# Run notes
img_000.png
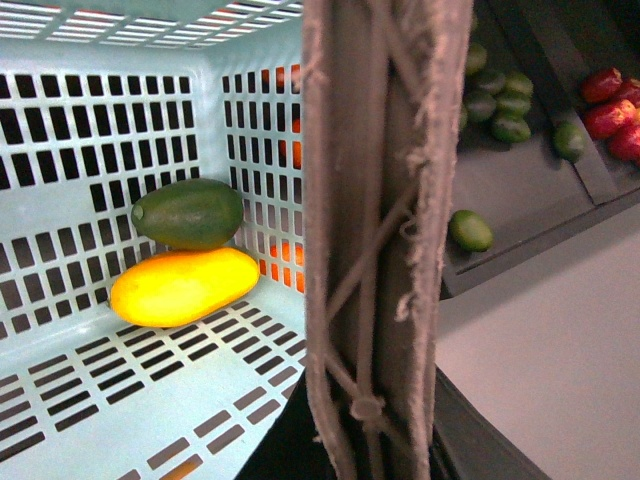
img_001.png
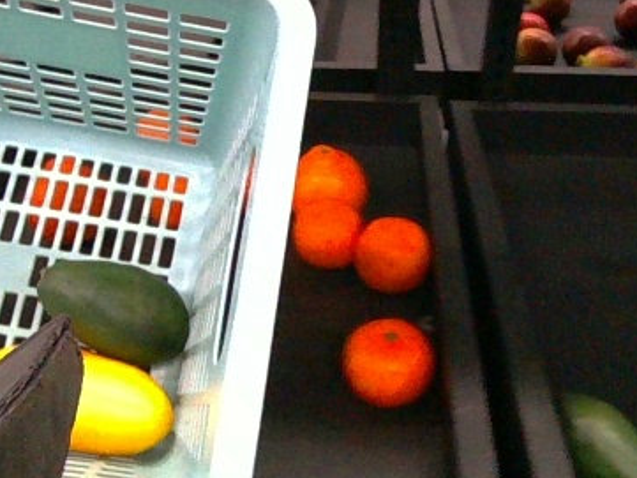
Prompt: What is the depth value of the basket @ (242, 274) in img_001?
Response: Approximately 0.315m.

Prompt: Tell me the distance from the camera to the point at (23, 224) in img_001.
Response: 0.471m or so.

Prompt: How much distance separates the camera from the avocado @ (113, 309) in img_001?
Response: 0.419m.

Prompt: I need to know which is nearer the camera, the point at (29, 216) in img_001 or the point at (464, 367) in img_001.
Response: The point at (29, 216) in img_001 is nearer.

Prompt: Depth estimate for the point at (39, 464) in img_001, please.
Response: The depth is 0.088m.

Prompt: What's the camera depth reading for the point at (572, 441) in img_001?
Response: About 0.568m from the camera.

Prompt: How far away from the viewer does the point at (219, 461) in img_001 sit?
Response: The depth is 0.279m.

